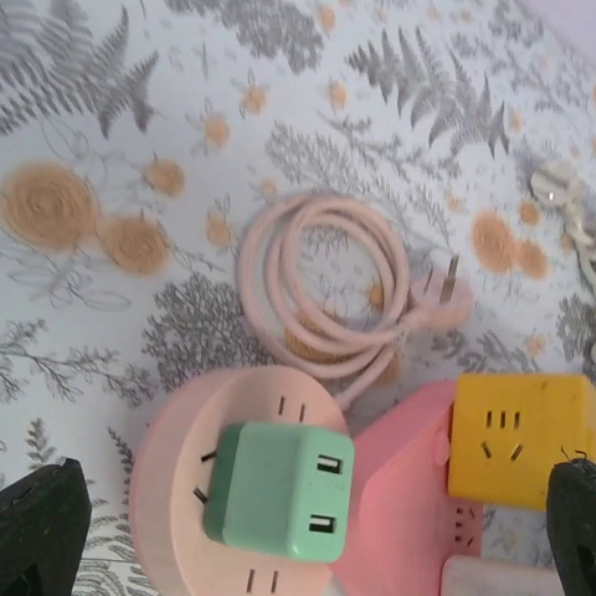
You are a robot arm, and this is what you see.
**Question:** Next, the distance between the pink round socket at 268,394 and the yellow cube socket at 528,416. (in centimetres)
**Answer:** My estimate is 11.8 cm.

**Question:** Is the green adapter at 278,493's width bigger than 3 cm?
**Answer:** yes

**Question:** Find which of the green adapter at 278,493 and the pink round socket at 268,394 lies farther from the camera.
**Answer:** The pink round socket, it's more distant.

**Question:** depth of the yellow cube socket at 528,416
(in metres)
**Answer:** It's about 0.240 m away.

